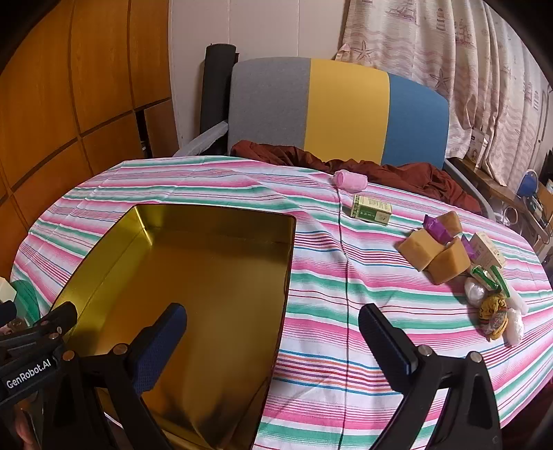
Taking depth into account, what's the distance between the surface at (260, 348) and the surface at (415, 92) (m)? ~1.185 metres
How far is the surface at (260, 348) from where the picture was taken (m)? ~0.202 metres
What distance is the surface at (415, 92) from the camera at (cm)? ~65.4 centimetres
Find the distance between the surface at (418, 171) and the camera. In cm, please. ~54.9 centimetres
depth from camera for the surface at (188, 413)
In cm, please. ~14.5 centimetres
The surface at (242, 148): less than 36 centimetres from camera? No
